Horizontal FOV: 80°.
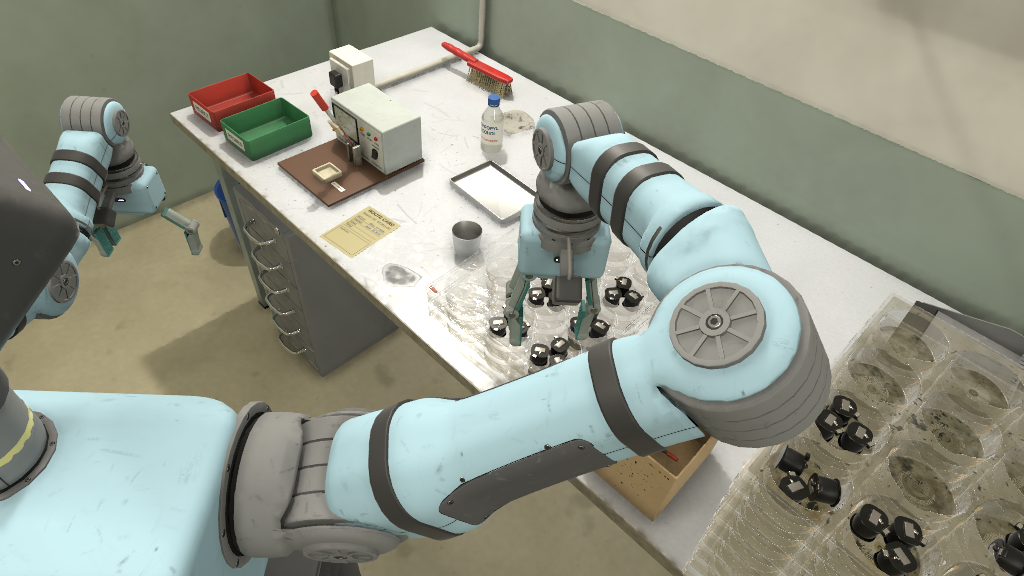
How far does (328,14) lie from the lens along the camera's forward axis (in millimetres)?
2593

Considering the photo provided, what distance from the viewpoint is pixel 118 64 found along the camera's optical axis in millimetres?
2124

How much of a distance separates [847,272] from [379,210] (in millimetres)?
1094

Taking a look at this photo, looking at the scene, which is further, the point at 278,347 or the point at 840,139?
the point at 278,347

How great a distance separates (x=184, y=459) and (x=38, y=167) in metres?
2.293

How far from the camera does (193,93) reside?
1.638m

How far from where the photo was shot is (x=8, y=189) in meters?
0.274

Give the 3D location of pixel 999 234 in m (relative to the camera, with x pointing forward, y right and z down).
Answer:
(1.253, 0.991, -0.109)

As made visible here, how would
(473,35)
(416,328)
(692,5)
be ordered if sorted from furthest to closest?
(473,35) → (692,5) → (416,328)

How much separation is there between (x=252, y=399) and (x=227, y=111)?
0.895 m

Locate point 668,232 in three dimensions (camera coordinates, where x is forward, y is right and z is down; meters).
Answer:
(0.382, 0.097, -0.034)

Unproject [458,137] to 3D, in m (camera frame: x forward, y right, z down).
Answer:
(1.684, -0.146, -0.411)

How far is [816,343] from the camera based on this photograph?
314 mm

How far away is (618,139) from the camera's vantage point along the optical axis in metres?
0.457

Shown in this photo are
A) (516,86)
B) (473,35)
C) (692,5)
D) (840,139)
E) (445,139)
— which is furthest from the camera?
(473,35)

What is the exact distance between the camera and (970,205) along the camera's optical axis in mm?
1264

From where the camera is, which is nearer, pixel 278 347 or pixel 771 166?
pixel 771 166

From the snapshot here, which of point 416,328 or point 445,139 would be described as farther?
point 445,139

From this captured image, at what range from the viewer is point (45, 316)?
2.262ft

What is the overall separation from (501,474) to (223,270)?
7.398 feet

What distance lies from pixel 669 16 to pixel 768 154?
0.422m

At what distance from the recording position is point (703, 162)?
1667 millimetres

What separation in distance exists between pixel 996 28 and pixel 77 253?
149.7 centimetres
